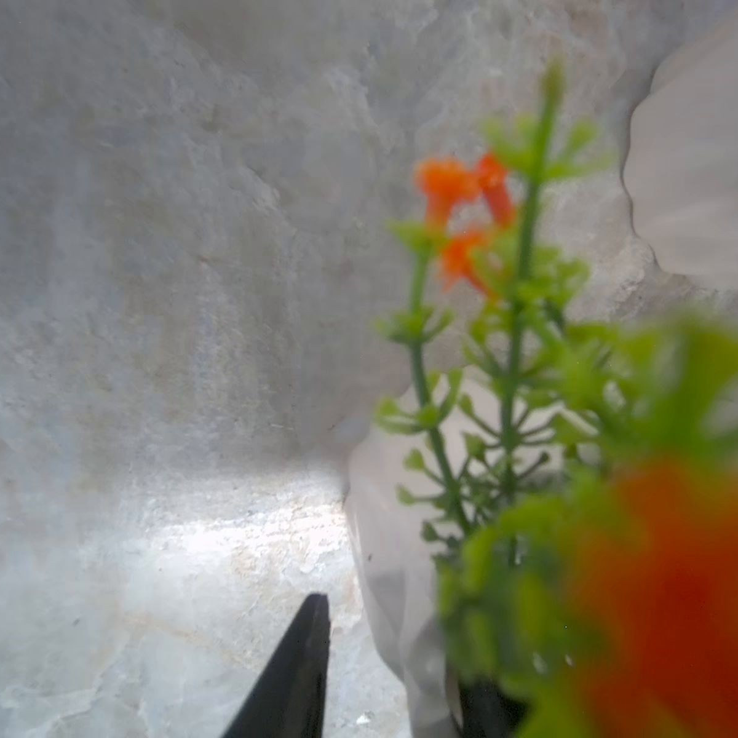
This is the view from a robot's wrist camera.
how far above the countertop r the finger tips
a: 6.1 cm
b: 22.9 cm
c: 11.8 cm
a
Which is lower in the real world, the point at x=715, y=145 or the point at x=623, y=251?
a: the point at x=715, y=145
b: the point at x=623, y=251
b
